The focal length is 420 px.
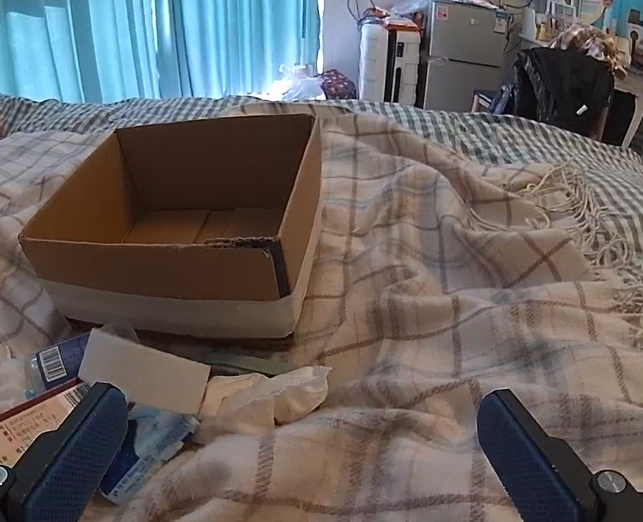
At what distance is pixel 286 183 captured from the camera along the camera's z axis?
16.67 inches

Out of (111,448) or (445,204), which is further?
(445,204)

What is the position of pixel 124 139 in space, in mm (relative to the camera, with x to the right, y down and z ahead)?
(-207, -130, 399)

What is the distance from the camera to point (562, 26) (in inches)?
70.53

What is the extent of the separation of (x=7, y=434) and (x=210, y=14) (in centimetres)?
252.7

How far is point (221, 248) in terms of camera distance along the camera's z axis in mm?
249

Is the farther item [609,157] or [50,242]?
[609,157]

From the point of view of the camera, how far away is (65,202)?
1.057ft

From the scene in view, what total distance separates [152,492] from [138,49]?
7.336 ft

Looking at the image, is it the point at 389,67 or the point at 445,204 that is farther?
the point at 389,67

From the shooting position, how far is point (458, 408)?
0.659ft

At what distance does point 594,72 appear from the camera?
112.1 cm

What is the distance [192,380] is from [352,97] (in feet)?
6.968

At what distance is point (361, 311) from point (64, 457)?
25.1 cm

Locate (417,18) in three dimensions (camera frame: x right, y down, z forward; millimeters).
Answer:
(488, -1212, 1820)

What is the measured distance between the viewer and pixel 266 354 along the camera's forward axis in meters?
0.314

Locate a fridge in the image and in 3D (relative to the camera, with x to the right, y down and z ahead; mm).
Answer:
(462, 54), at (698, -1012, 1810)

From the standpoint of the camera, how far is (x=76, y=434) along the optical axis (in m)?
0.075
